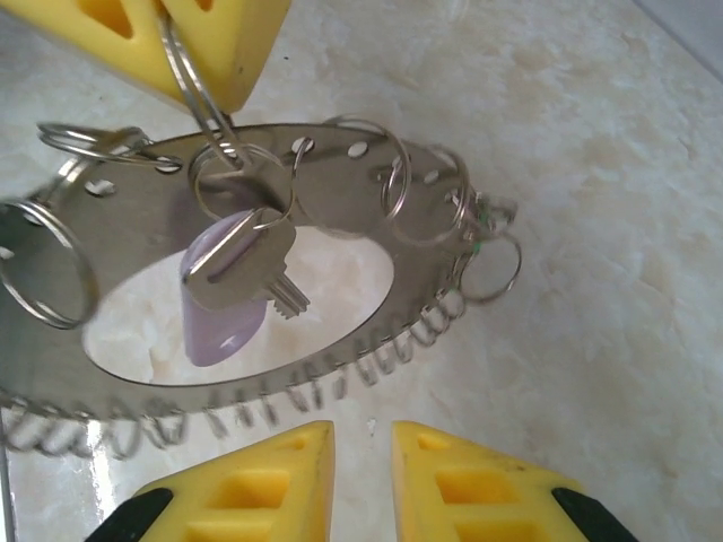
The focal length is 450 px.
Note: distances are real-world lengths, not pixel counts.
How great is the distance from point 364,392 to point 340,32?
36.1cm

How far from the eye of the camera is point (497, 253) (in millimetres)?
344

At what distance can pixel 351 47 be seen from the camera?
43.7 centimetres

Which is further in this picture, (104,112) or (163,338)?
(104,112)

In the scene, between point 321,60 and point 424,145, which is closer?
point 424,145

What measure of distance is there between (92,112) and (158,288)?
0.584 feet

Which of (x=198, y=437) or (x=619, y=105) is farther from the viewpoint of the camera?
(x=619, y=105)

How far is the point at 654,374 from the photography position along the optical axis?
1.023ft

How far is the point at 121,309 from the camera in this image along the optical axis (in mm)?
289

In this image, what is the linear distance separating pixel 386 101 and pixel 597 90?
0.224 metres

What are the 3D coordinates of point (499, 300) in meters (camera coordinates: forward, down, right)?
(0.325, 0.018, 0.101)

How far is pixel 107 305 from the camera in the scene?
289 mm

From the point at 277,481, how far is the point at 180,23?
6.8 cm

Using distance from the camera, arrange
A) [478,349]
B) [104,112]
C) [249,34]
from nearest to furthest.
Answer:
[249,34], [478,349], [104,112]

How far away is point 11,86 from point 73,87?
47mm

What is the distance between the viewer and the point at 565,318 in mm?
324

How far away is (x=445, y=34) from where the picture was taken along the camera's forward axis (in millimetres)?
465

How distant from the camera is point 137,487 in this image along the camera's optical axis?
24.4 centimetres

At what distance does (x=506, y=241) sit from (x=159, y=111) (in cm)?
30.5

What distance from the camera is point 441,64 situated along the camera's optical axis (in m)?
0.441

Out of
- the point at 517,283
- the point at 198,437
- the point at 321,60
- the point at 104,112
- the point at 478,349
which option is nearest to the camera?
the point at 198,437

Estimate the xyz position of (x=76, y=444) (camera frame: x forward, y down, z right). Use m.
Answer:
(0.251, 0.096, -0.163)

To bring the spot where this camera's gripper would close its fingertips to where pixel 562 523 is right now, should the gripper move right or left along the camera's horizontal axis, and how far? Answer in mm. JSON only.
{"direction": "right", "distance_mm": 25}

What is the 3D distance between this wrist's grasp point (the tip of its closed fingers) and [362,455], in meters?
0.187

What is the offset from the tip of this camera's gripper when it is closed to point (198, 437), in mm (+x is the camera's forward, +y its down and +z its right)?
(166, 60, -97)

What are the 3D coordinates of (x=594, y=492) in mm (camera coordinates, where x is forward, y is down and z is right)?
(271, 134, 143)

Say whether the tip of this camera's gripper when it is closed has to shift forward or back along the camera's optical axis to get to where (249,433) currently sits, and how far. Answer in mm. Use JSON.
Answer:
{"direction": "forward", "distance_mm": 171}
